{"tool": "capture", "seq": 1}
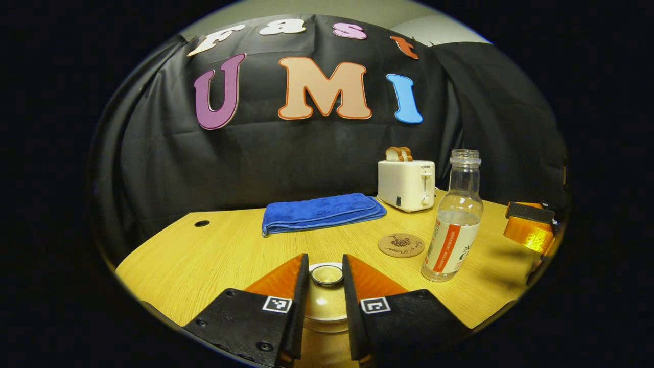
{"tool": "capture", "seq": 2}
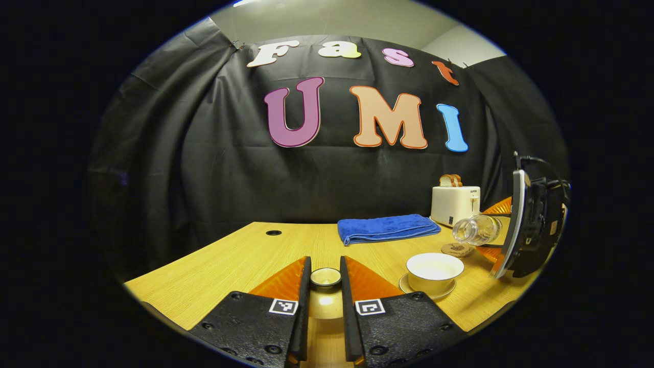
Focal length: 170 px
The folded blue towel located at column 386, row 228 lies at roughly 47.6 centimetres from the camera.
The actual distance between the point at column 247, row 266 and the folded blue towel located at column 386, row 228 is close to 40.8 centimetres.
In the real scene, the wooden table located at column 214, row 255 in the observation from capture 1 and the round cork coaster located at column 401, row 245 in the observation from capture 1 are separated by 34.9 centimetres, point to point.
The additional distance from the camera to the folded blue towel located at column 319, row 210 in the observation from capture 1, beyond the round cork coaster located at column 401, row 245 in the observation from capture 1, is 20.1 centimetres.
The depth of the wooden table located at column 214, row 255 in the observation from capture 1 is 23.4 centimetres.
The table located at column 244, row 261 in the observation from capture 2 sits 27.3 centimetres from the camera.
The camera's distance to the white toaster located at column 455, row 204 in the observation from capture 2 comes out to 41.1 centimetres.
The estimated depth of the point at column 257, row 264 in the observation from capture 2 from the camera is 26.9 centimetres.
